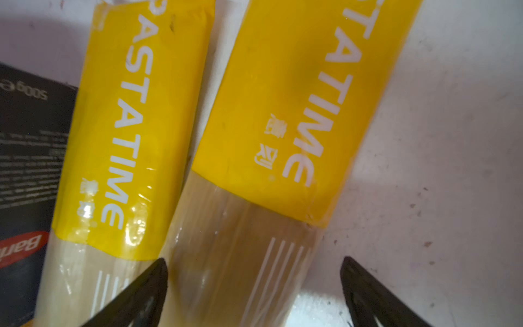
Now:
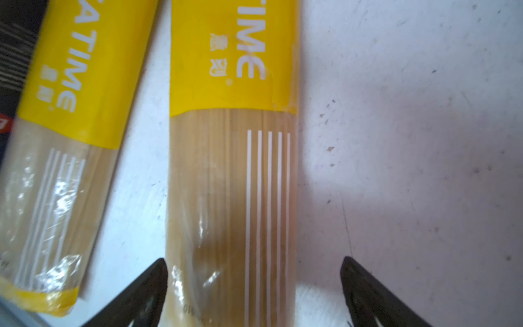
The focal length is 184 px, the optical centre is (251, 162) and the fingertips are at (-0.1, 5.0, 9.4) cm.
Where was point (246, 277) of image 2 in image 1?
out of view
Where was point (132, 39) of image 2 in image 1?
[179, 135]
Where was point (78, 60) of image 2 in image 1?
[122, 169]
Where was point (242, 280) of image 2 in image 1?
out of view
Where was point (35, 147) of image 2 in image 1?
[78, 270]
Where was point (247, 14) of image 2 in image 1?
[317, 106]
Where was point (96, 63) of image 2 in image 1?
[142, 170]
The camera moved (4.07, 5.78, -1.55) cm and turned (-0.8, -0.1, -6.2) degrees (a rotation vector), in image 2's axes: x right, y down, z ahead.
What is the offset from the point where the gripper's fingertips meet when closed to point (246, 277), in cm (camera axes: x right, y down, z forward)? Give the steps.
In image 1: out of view, so can't triangulate
Depth by eye ≈ 9.2 cm
Right of the camera ≈ -0.2 cm
Down from the camera ≈ 5.4 cm
Offset = (right, down, depth) - fingertips = (-0.2, 5.4, 9.2) - (-0.1, 5.0, 9.4) = (-0.1, 0.4, -0.2) cm
If I closed now, would that point be between the fingertips? yes
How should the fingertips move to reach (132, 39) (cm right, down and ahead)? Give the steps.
In image 1: (179, 135)
Lens distortion: small
Corrected for the turn = (179, 135) rotated by (0.8, 0.1, 6.2) degrees = (183, 125)
Parallax in y = 125 - 39 = 86 px
Pixels from centre = 125 - 162 = -37 px
Depth = (focal length × move down - pixels from centre × move ahead) / parallax = (184 × 5.78 - (-37) × (-1.55)) / 86 = (1063.52 - 57.35) / 86 = 1006.17 / 86 = 11.7 cm
Right of the camera ≈ -7.6 cm
Down from the camera ≈ -7.4 cm
Offset = (right, down, depth) - fingertips = (-7.6, -7.4, 11.7) - (-0.1, 5.0, 9.4) = (-7.5, -12.4, 2.3) cm
If I closed now, would that point be between the fingertips? no
